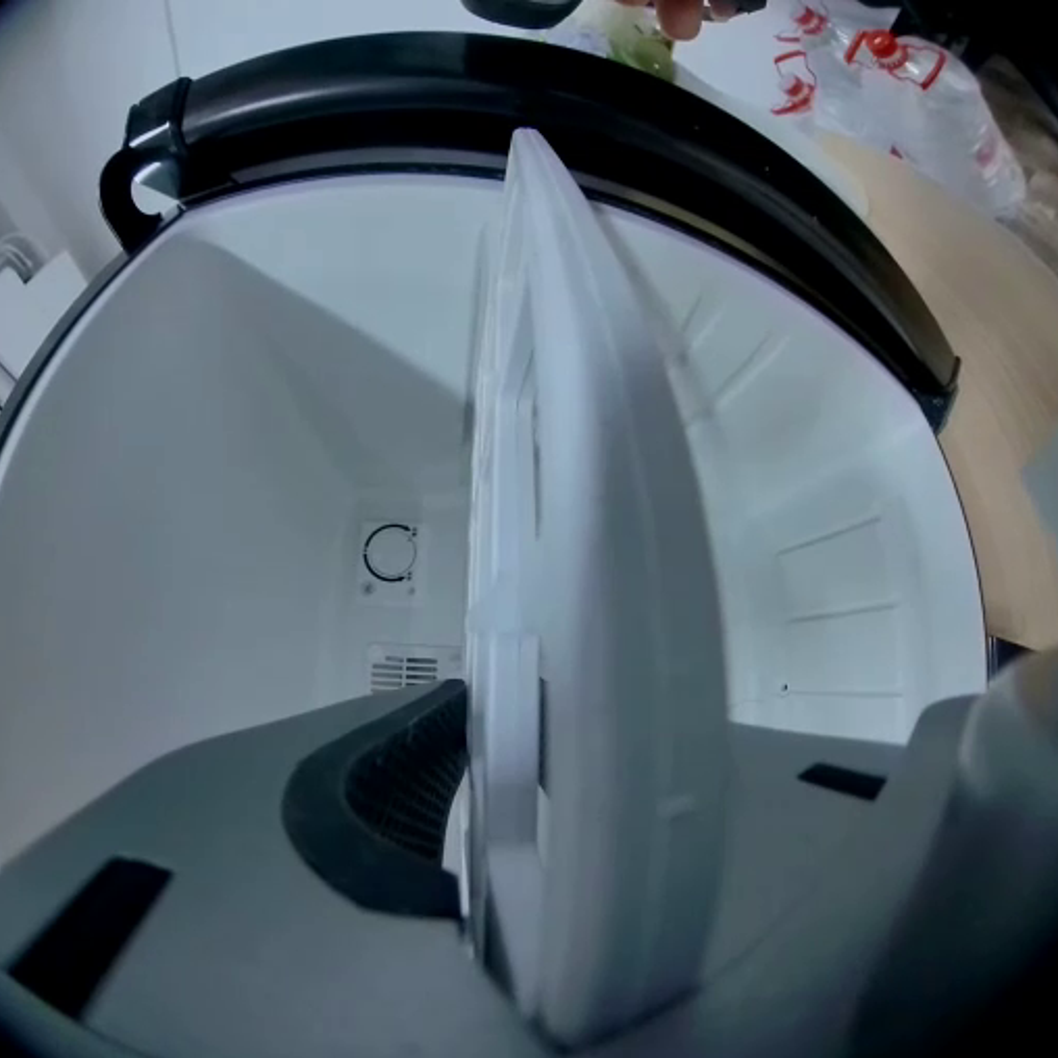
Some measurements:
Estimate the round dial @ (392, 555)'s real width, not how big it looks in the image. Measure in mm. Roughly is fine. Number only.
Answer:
37
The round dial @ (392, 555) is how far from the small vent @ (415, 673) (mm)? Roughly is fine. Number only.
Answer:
82
